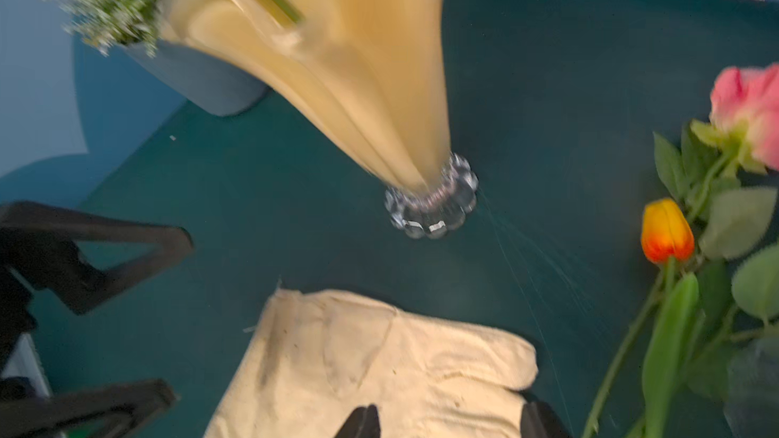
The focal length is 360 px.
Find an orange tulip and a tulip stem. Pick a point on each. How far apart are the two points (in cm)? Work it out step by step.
Orange tulip: pixel (666, 235), depth ≈ 26.3 cm
Tulip stem: pixel (652, 301), depth ≈ 27.4 cm
Gap across the image ≈ 4.8 cm
Depth gap = 27.4 - 26.3 = 1.1 cm
Distance = √(gap across the image² + depth gap²) = √(4.8² + 1.1²) = 4.9 cm
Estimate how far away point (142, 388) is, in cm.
14.9
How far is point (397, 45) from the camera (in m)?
0.164
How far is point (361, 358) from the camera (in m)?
0.299
